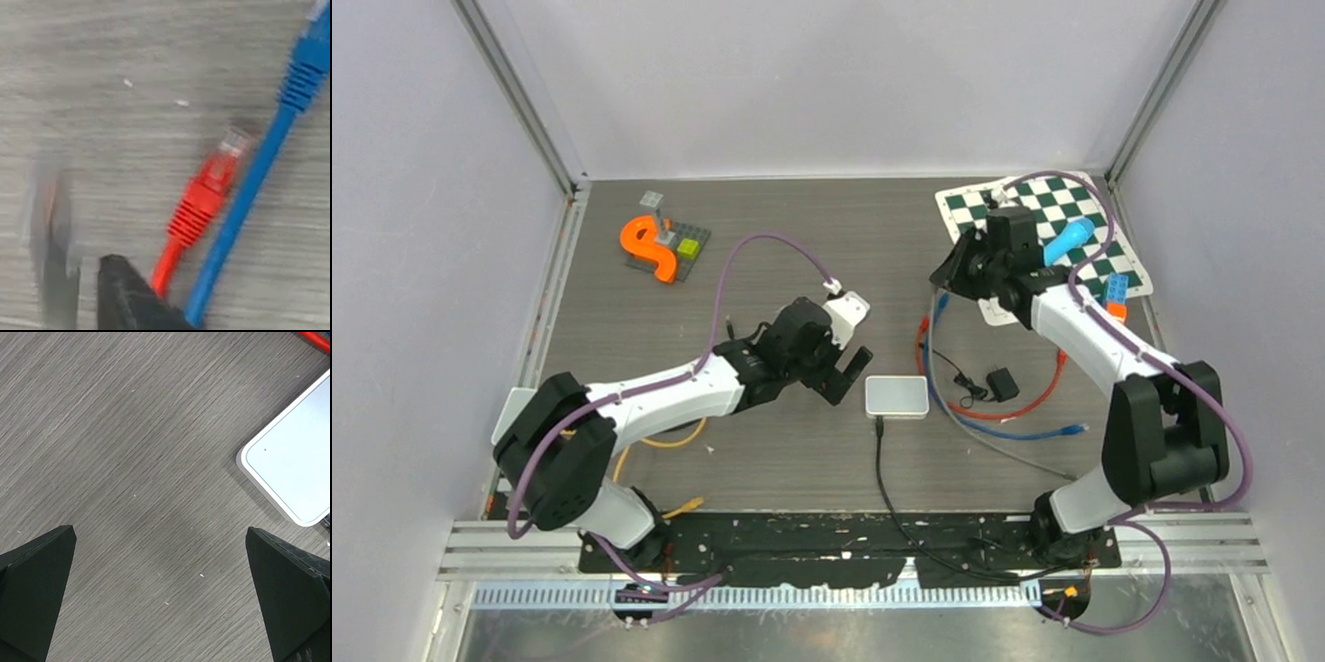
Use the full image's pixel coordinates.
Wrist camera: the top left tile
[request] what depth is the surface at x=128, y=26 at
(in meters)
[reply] 0.262 meters
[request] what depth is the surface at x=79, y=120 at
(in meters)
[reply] 0.272 meters
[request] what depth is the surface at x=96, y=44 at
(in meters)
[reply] 0.267 meters
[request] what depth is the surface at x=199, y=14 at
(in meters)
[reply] 0.253 meters
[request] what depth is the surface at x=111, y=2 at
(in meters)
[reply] 0.263 meters
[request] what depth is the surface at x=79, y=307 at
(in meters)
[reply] 0.282 meters
